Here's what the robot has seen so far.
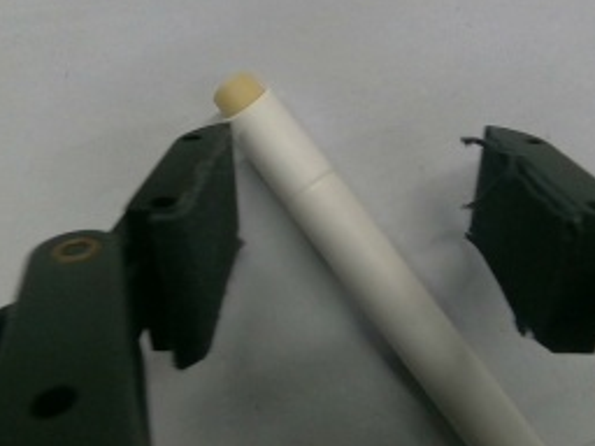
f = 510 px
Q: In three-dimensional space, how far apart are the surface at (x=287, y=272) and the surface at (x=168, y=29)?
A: 63 mm
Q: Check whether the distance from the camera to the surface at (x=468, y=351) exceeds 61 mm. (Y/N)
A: Y
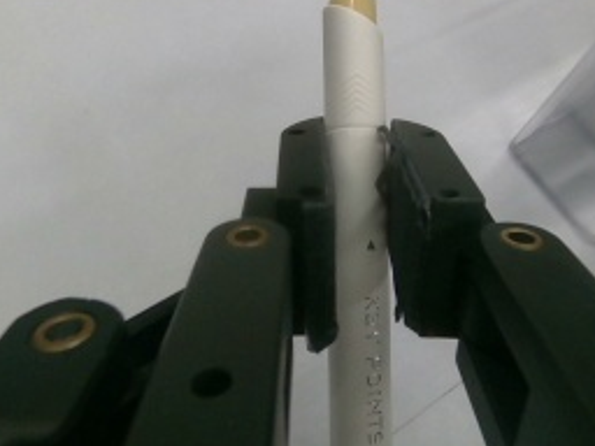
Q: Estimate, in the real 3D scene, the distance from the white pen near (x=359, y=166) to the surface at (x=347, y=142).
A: 5 mm
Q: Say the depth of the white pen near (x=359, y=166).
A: 101 mm
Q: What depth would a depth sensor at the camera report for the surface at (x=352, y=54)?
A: 101 mm
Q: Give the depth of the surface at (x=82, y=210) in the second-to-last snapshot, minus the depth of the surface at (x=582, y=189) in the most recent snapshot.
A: -107 mm
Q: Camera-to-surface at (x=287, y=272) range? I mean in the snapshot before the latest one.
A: 111 mm
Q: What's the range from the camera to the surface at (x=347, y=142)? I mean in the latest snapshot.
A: 102 mm
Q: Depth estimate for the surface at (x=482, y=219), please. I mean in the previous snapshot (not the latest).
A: 98 mm
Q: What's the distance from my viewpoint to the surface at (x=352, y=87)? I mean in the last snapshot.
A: 102 mm
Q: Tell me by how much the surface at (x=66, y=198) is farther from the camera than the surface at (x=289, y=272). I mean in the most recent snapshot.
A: 125 mm
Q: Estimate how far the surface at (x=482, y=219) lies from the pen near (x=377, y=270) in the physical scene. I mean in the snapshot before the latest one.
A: 23 mm
